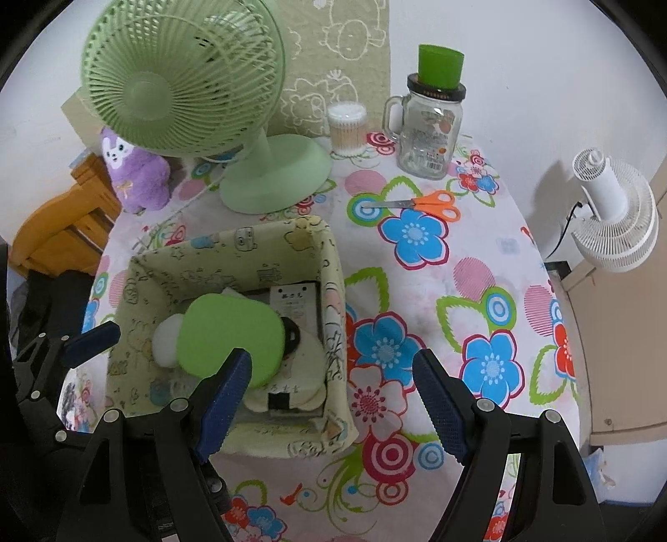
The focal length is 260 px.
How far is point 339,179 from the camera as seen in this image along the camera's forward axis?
0.333m

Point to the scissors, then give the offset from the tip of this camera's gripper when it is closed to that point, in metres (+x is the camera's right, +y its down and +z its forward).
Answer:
(421,204), offset (0.113, -0.140, 0.171)

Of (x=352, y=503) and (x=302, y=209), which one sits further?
(x=302, y=209)

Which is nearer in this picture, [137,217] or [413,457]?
[413,457]

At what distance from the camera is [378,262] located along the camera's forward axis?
27.0 centimetres

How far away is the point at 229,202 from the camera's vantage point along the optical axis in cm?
33.0

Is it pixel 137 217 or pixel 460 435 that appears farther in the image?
pixel 137 217

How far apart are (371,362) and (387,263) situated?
0.106 m

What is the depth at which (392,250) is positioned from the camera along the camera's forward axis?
0.274 m

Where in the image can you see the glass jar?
(430, 138)

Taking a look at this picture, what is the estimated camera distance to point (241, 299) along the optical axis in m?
0.198

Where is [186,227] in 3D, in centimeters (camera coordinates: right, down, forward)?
(-21.2, -8.4, 32.8)

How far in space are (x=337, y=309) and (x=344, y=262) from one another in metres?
0.130

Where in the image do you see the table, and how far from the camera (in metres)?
[480,292], 0.242 metres

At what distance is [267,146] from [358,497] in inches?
16.23

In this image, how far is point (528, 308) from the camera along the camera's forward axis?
0.226 metres

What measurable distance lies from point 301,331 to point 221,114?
191 millimetres

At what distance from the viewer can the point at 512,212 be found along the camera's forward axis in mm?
285

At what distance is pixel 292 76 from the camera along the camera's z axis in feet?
0.948

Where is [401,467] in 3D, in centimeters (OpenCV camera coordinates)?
(6.2, 16.1, 17.9)
